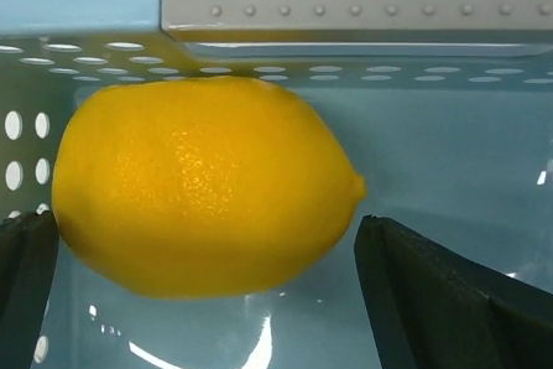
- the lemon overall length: 7.9 centimetres
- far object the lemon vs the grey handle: The lemon
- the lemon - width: 5.6 centimetres
